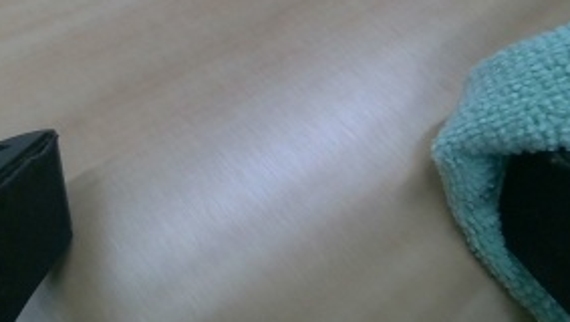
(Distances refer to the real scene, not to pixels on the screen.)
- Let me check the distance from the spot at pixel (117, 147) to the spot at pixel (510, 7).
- Roughly 11.4cm
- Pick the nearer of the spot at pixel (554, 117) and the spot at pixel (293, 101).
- The spot at pixel (554, 117)
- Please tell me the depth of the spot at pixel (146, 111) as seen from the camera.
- Roughly 10.5cm
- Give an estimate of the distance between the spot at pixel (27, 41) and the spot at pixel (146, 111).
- Roughly 3.9cm
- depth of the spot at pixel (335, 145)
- Roughly 10.6cm
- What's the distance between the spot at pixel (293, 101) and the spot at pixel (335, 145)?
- Roughly 1.5cm
